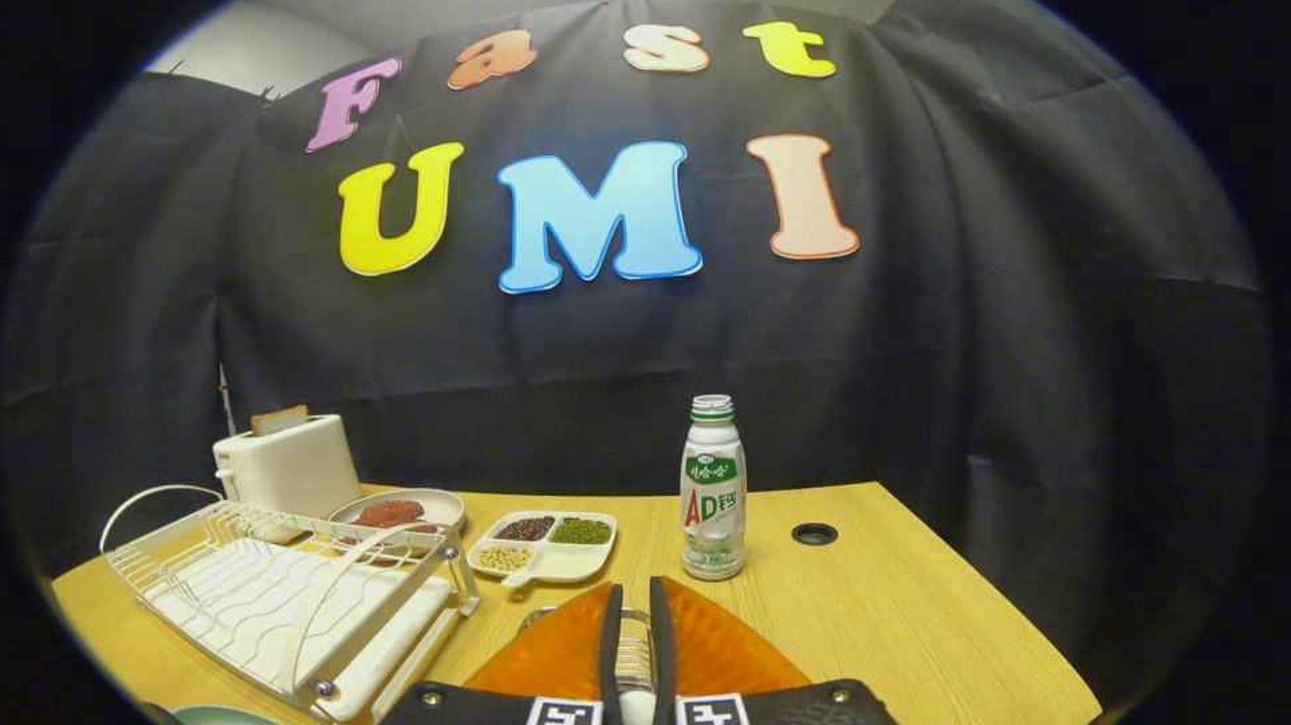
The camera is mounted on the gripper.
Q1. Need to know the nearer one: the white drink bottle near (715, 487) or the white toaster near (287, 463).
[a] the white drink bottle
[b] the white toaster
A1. a

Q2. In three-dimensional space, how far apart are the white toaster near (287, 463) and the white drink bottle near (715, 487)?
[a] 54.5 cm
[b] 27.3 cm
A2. a

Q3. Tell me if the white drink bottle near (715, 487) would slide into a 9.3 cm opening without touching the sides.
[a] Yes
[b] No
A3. a

